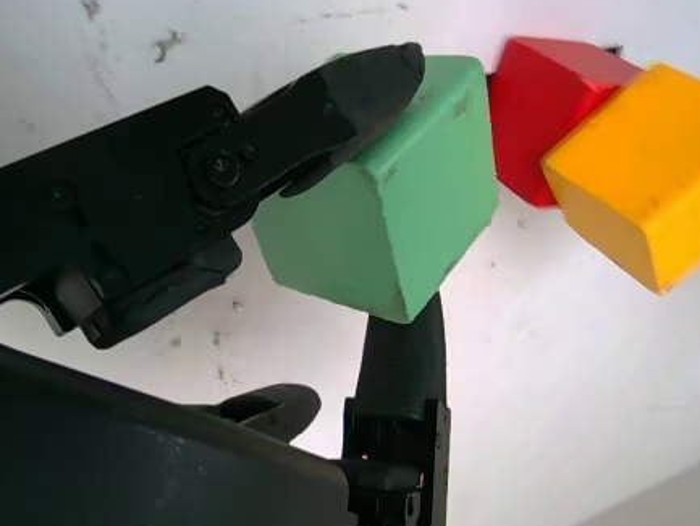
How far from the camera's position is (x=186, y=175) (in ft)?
0.289

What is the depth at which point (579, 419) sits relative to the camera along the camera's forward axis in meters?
0.525

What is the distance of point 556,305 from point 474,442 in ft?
0.426

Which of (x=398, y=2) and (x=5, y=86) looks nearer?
(x=5, y=86)

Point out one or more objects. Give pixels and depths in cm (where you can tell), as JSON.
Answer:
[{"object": "green block", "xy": [385, 216]}, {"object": "red block", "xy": [545, 91], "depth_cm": 23.2}]

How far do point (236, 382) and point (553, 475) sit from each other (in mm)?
396

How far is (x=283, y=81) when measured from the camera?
0.695 feet

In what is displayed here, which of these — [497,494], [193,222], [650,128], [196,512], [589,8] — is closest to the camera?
[196,512]

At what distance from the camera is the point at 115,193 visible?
0.268ft

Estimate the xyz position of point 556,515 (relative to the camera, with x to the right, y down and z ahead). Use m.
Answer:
(0.216, 0.264, 0.665)

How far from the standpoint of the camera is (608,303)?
42.7 cm

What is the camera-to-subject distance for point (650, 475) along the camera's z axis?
0.729 metres

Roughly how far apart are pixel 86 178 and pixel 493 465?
48.1cm

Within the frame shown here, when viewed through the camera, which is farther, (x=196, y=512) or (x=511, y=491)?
(x=511, y=491)

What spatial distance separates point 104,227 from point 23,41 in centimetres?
11.7

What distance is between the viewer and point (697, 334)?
53.6cm

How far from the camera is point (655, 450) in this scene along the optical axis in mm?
683

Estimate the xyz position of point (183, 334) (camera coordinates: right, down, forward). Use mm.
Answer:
(-71, 30, 264)
